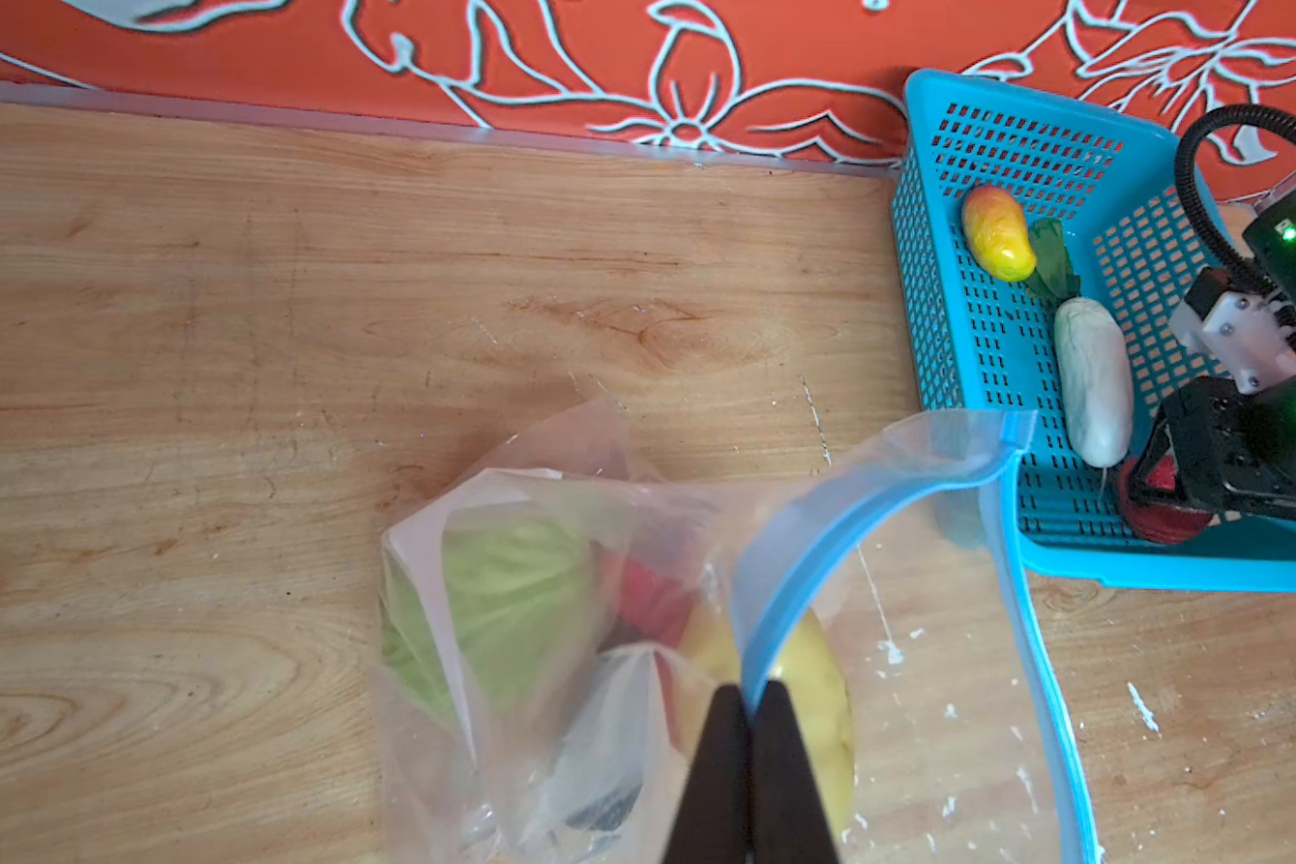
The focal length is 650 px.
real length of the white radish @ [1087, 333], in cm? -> 12.5 centimeters
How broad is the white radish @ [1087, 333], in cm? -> 5.0 centimeters
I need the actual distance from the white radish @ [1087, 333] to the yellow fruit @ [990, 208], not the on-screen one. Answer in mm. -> 121 millimeters
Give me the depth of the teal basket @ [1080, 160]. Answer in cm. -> 56.1 centimeters
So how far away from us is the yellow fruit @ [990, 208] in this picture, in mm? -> 542 millimeters
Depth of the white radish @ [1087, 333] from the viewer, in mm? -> 507 millimeters
